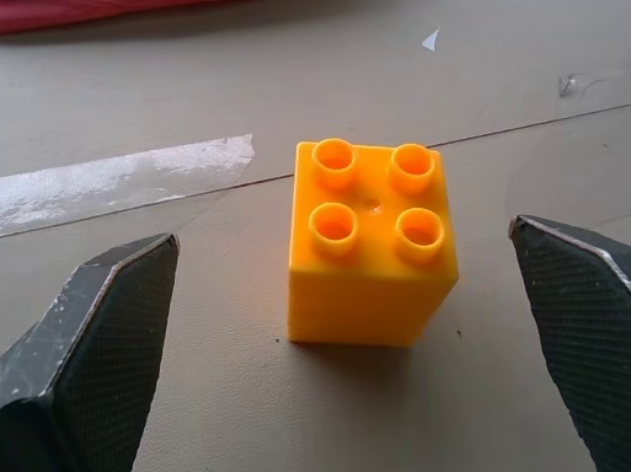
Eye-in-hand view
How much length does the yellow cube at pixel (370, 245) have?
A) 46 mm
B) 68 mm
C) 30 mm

A

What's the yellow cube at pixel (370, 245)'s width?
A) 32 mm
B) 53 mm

A

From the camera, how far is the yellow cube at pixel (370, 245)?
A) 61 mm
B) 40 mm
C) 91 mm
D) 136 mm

C

